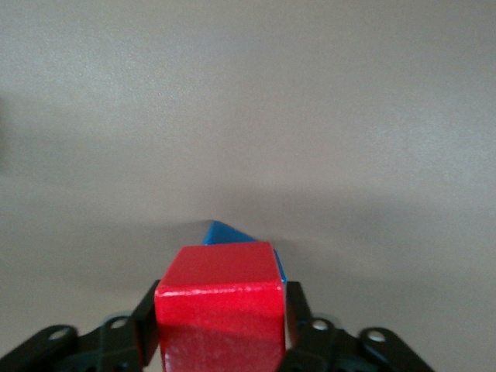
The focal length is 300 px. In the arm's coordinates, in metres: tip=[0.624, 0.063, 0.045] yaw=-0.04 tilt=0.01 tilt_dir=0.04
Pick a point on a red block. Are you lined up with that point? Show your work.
Red block: at (219, 294)
Where the gripper would land: (230, 296)
Error right in the image ≈ -0.002 m
Error up in the image ≈ 0.021 m
Image right, in the arm's axes = (cos(yaw), sin(yaw)) = (cos(-0.04), sin(-0.04)) = (0.999, -0.040)
Image up, in the arm's axes = (-sin(yaw), cos(yaw)) = (0.040, 0.999)
Move = error right * image right + error up * image up = -0.002 * (0.999, -0.040) + 0.021 * (0.040, 0.999) = (-0.001, 0.021) m
New position = tip + move = (0.624, 0.063) + (-0.001, 0.021) = (0.623, 0.084) m
Length of the move = sqrt((-0.001)^2 + 0.021^2) = 0.021 m
Lined up (within 0.02 m)? 0.021 >= 0.02, so no
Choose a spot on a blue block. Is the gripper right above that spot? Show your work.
Blue block: at (221, 232)
Where the gripper would land: (230, 296)
Error right in the image ≈ -0.007 m
Error up in the image ≈ 0.024 m
Image right, in the arm's axes = (cos(yaw), sin(yaw)) = (cos(-0.04), sin(-0.04)) = (0.999, -0.040)
Image up, in the arm's axes = (-sin(yaw), cos(yaw)) = (0.040, 0.999)
Move = error right * image right + error up * image up = -0.007 * (0.999, -0.040) + 0.024 * (0.040, 0.999) = (-0.006, 0.024) m
New position = tip + move = (0.624, 0.063) + (-0.006, 0.024) = (0.618, 0.087) m
Length of the move = sqrt((-0.006)^2 + 0.024^2) = 0.025 m
Lined up (within 0.02 m)? 0.025 >= 0.02, so no
